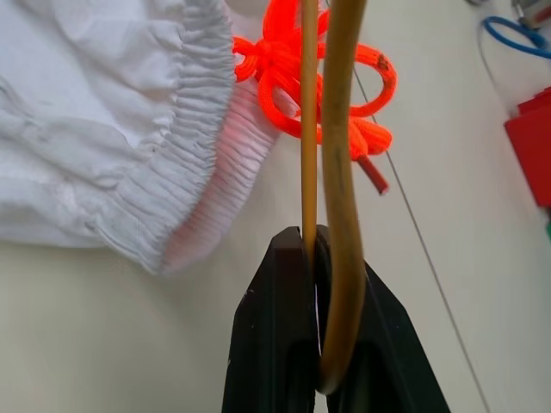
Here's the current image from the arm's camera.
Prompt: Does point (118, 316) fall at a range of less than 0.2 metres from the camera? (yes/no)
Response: yes

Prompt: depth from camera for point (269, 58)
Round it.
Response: It's 0.10 metres away.

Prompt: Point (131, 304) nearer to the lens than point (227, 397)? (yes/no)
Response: no

